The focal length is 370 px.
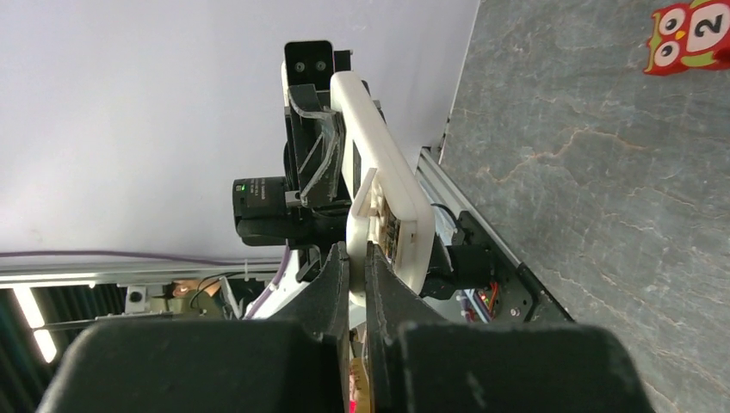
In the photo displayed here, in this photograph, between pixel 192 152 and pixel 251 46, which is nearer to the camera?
pixel 251 46

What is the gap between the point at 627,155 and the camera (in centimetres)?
33.1

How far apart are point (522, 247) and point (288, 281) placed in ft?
0.96

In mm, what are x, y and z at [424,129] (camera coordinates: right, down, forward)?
(124, -156, 749)

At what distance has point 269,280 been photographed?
82.9 centimetres

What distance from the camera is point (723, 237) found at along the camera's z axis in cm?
26.2

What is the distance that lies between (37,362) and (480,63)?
153.09 inches

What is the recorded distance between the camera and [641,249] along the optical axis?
318 millimetres

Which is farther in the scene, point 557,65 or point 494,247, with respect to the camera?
point 494,247

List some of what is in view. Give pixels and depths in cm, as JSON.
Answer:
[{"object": "remote", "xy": [387, 171], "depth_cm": 14.7}]

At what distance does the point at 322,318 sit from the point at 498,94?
0.51 metres

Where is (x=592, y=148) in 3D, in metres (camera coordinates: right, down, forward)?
(0.228, -0.058, 0.366)

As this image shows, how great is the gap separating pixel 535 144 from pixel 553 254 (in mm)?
133

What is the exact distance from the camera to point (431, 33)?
0.65 meters

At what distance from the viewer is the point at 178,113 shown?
2.064 ft

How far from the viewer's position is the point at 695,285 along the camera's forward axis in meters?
0.28

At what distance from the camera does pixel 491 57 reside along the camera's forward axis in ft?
1.75

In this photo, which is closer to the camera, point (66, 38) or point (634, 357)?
point (634, 357)
